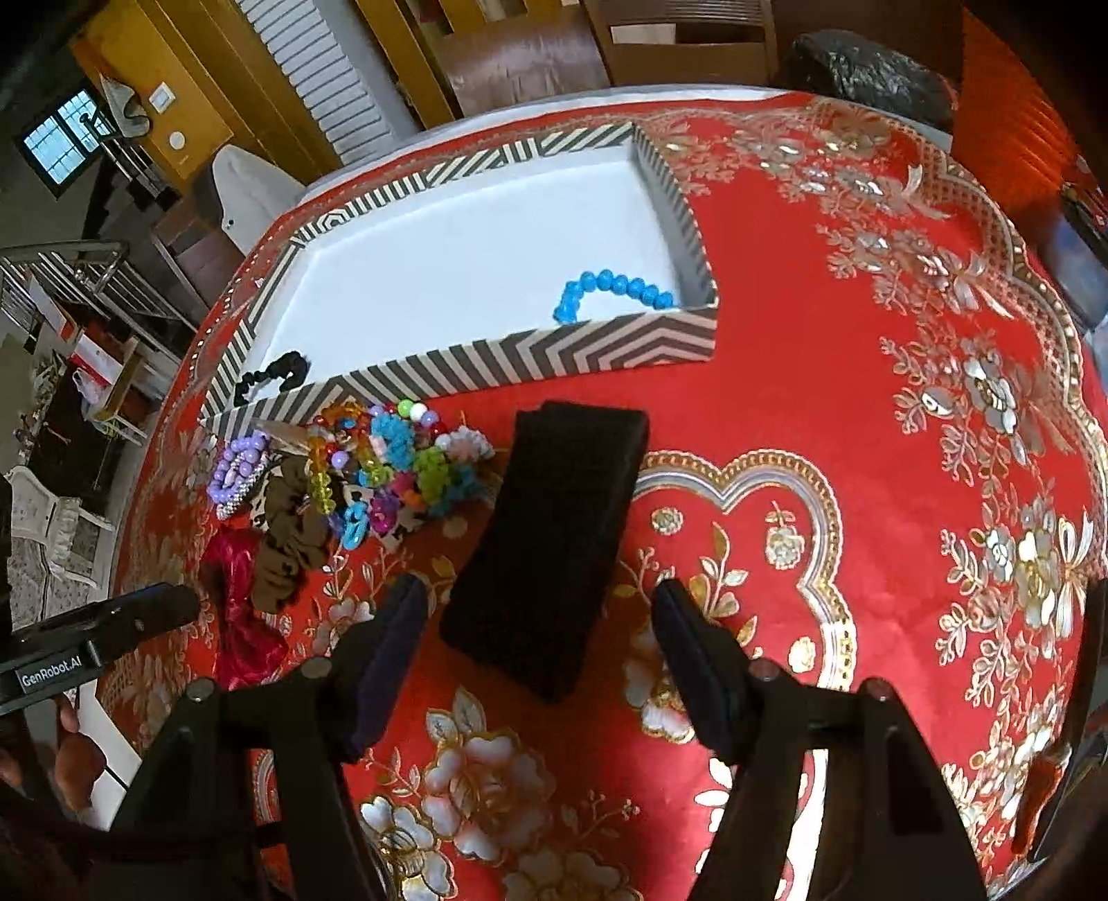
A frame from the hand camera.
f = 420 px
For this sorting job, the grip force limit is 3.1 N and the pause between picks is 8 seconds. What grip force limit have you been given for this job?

My grip force limit for this job is 3.1 N.

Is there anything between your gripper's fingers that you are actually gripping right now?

No, my gripper's fingers are open and not gripping anything.

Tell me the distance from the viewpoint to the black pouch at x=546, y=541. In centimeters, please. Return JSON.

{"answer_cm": 14.1}

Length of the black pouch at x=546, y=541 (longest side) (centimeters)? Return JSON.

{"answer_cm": 10.4}

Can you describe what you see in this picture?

An open gripper is over a table with a folded black item, a pile of colourful bracelets and hair ties, and a shallow striped box holding a blue beaded bracelet and a small black item.

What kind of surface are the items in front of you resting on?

A table with a red floral tablecloth

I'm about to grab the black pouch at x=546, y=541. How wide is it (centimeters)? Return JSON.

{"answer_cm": 4.8}

